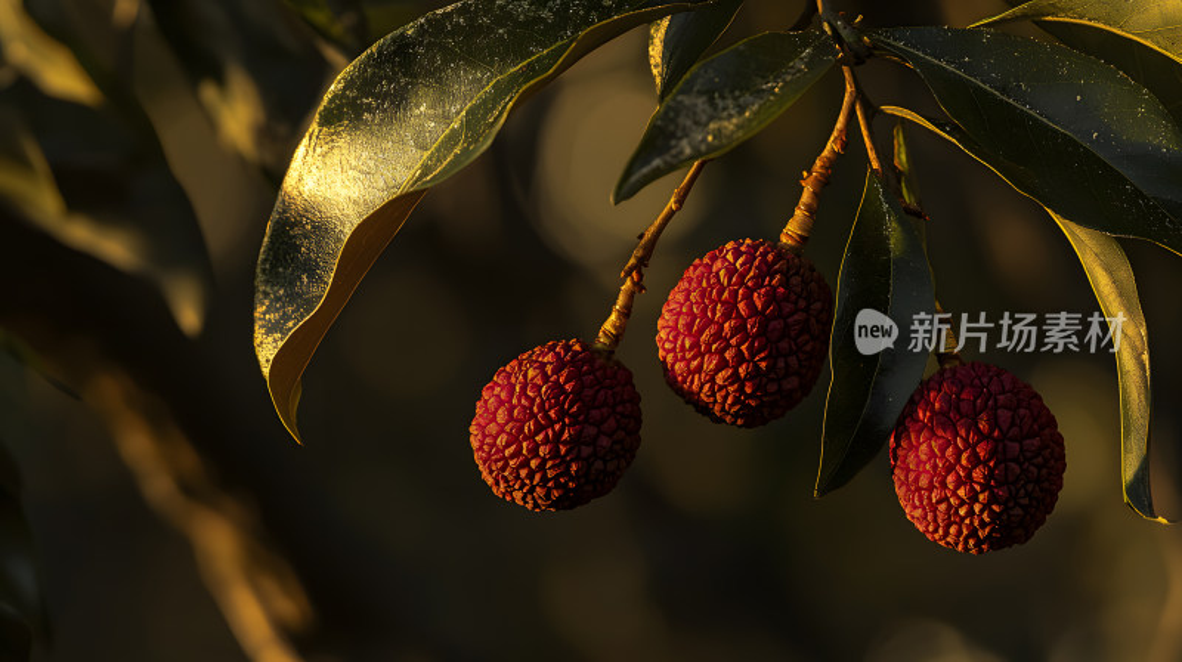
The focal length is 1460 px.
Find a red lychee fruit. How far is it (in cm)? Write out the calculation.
Location: (977, 458)
Opposite edges: (962, 365), (990, 550)
Span in pixels = √((990 − 962)² + (550 − 365)²) = 187 px
Actual span ≈ 3.4 cm
Depth = focal length × actual span / span in pixels = 1460 × 3.4 / 187 = 26.5 cm
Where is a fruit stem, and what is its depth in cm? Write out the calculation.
Location: (640, 263)
Opposite edges: (599, 349), (704, 158)
Span in pixels = √((704 − 599)² + (349 − 158)²) = 218 px
Actual span ≈ 4.0 cm
Depth = focal length × actual span / span in pixels = 1460 × 4.0 / 218 = 26.8 cm
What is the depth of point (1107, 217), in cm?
24.6
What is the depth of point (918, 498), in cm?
26.8
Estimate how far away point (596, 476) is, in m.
0.27
